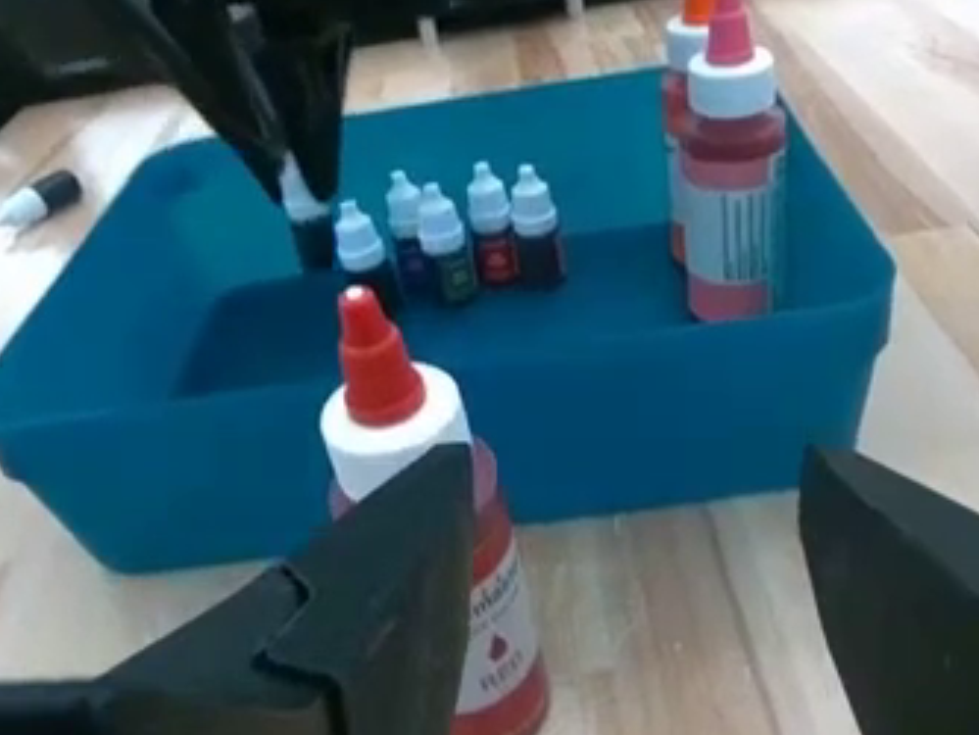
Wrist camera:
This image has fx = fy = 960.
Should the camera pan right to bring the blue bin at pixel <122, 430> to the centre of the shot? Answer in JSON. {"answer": "no"}
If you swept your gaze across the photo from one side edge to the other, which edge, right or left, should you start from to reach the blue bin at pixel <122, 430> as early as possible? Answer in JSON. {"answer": "left"}
